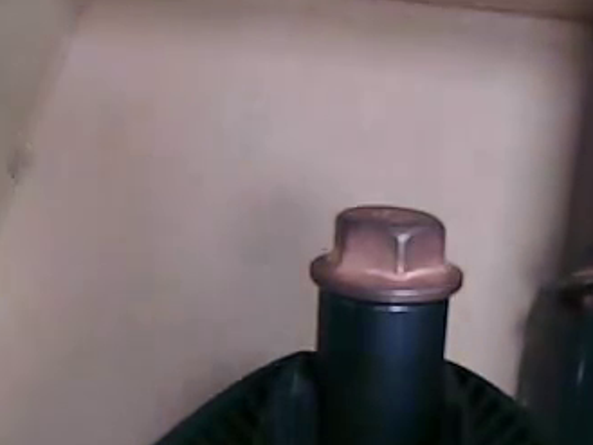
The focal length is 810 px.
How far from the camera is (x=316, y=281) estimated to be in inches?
4.71

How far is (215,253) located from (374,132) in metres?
0.043

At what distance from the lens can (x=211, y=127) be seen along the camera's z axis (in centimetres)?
18.7

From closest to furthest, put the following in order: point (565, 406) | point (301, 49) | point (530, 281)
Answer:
1. point (565, 406)
2. point (530, 281)
3. point (301, 49)

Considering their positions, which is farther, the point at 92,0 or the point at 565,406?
the point at 92,0

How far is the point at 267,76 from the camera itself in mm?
189

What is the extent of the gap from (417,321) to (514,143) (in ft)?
0.233

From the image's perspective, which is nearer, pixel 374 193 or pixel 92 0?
pixel 374 193

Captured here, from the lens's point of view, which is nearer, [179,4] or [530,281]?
[530,281]

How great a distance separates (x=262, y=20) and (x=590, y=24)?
0.246 feet

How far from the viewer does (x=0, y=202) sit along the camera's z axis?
0.187 metres

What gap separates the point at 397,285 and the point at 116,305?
3.19 inches

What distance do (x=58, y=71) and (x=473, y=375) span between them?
0.125m

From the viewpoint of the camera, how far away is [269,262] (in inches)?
6.75

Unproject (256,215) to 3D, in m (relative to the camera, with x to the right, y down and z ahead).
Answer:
(-0.008, -0.001, 0.176)

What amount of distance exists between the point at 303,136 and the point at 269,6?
0.035 meters

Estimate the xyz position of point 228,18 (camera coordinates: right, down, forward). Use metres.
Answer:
(-0.016, -0.047, 0.196)

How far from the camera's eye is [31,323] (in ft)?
0.579

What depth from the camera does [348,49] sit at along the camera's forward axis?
7.38 inches

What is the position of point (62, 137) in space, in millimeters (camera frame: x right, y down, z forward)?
(-52, -19, 193)

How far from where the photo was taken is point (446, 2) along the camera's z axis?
184mm

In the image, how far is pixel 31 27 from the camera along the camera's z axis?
18.9cm

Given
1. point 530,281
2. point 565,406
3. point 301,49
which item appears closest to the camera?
point 565,406
